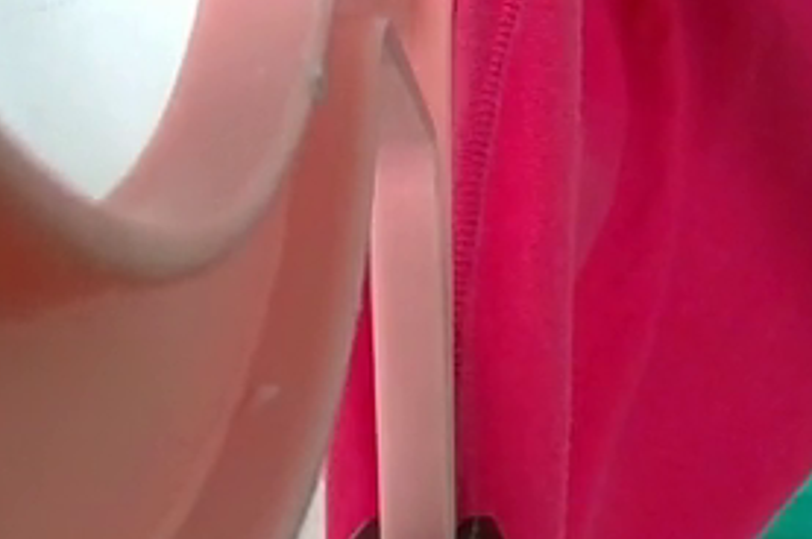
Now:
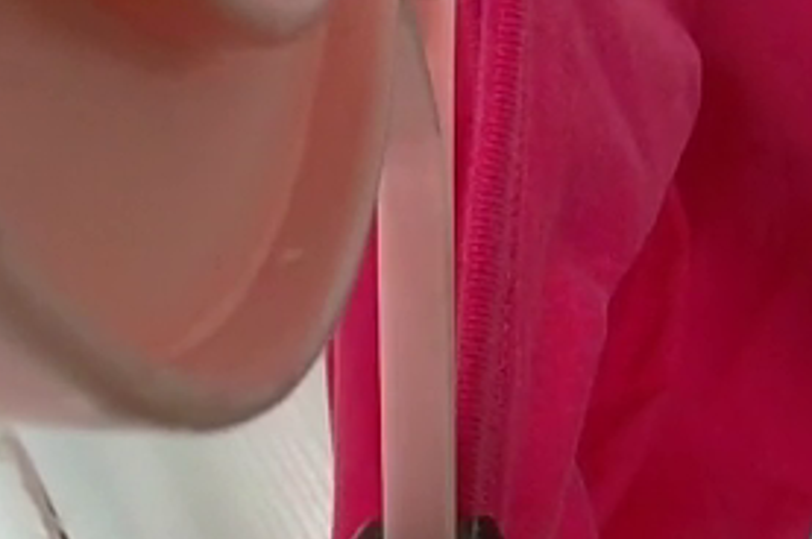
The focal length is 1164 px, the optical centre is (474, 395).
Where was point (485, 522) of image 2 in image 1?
on the gripper
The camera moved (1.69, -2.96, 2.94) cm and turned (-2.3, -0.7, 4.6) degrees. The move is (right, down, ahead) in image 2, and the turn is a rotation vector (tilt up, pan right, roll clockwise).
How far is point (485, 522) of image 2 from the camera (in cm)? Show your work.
In image 1: it moves with the camera, so can't triangulate
Depth by eye ~ 14.0 cm
